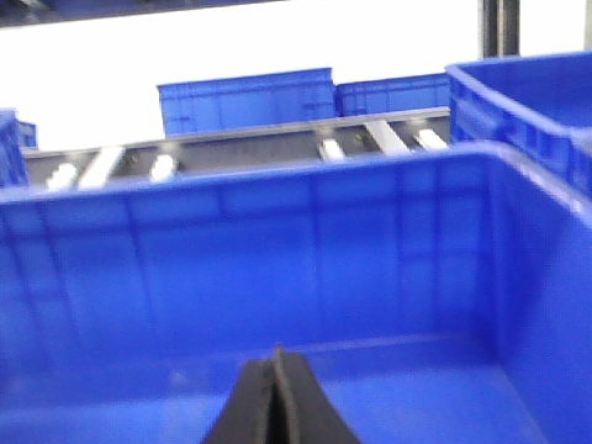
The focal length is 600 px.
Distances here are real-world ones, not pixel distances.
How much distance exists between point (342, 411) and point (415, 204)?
0.161m

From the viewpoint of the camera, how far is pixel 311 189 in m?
0.445

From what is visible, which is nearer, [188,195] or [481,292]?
[188,195]

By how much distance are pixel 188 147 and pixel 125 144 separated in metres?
0.113

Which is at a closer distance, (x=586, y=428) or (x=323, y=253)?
(x=586, y=428)

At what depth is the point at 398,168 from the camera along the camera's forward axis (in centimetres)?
44.4

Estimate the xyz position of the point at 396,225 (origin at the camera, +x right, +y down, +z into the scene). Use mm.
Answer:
(76, 2, 461)

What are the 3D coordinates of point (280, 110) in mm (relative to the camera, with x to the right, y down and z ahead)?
(-36, -256, 1396)

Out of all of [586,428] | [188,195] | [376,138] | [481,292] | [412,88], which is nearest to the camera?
[586,428]

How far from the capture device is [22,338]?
0.477 m

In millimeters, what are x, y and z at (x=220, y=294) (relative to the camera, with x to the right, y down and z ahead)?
(-60, 57, 474)

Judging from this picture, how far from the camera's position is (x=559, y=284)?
0.361 meters

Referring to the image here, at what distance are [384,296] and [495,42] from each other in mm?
1443

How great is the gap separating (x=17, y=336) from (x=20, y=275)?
5.5 centimetres

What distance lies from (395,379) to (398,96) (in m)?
1.327

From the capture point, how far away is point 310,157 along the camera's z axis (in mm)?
1086

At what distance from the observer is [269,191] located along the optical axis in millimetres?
444

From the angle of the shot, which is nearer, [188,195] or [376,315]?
[188,195]

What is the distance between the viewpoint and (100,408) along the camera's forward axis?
0.453 meters

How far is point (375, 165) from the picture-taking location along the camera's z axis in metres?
0.442

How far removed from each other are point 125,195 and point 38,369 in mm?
172

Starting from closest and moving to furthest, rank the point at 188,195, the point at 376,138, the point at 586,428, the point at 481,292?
the point at 586,428, the point at 188,195, the point at 481,292, the point at 376,138

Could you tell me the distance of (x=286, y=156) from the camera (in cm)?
108.4
